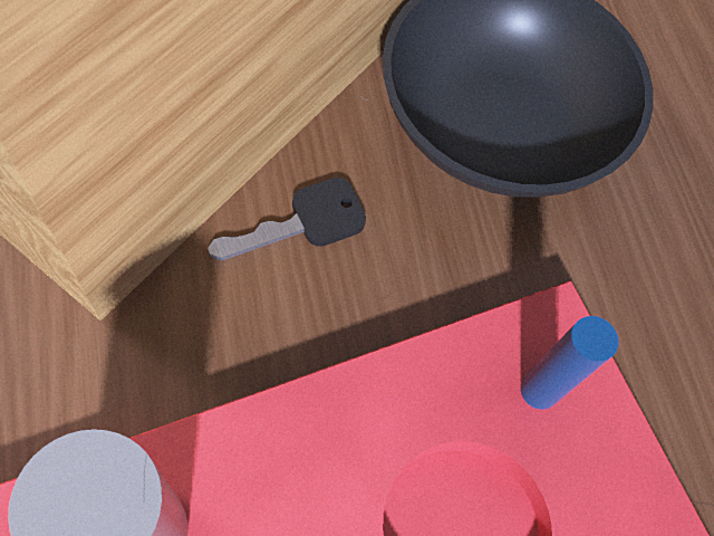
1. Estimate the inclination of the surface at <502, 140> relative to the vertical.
90°
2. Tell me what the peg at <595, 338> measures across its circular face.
12mm
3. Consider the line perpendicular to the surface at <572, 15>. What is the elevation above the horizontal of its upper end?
25°
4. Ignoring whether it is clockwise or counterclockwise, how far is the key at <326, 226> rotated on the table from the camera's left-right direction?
24°
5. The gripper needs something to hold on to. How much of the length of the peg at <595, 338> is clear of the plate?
47mm
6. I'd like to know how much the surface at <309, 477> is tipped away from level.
0°
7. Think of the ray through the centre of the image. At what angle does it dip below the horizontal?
65°
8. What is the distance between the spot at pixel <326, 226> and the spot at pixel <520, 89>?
97mm
